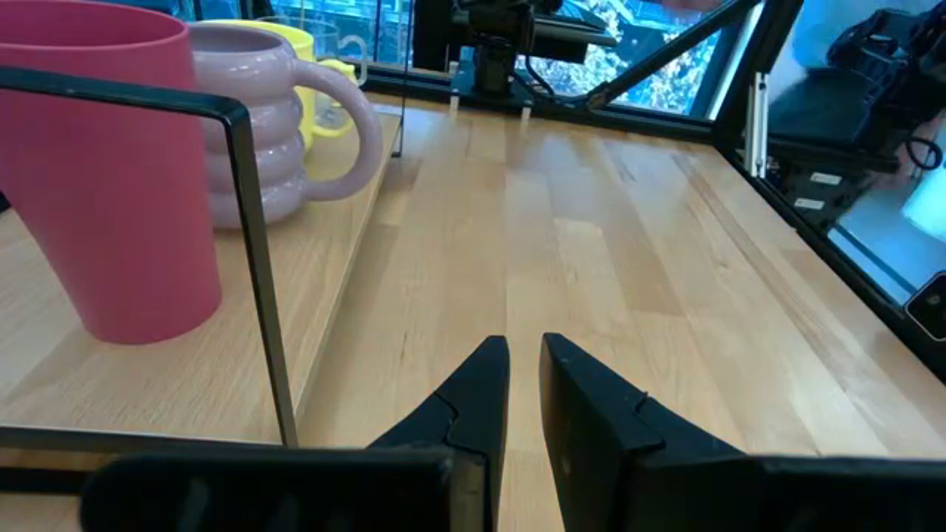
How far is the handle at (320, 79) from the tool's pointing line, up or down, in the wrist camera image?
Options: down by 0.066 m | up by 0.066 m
up by 0.066 m

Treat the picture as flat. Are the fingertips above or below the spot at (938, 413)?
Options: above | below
above

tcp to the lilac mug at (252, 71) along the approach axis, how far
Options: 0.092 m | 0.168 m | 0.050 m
0.168 m

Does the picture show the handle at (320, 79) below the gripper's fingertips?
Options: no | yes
no

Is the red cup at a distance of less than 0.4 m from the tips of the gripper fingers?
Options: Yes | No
Yes

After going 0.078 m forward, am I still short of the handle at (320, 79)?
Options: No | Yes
Yes

